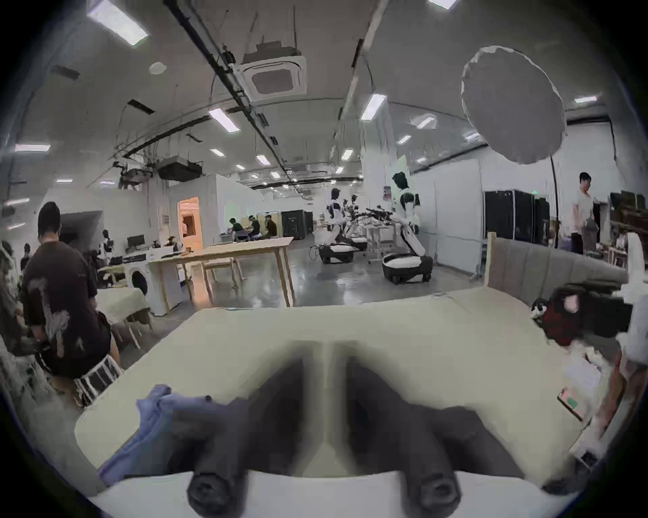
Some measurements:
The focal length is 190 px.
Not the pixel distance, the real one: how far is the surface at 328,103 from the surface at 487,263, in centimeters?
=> roughly 670.8 cm
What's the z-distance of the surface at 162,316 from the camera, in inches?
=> roughly 72.3 in
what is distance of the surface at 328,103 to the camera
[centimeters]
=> roughly 505.1 cm
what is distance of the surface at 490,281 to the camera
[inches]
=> roughly 39.4 in
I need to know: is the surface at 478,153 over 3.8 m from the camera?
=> yes
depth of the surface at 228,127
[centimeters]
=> roughly 347.4 cm
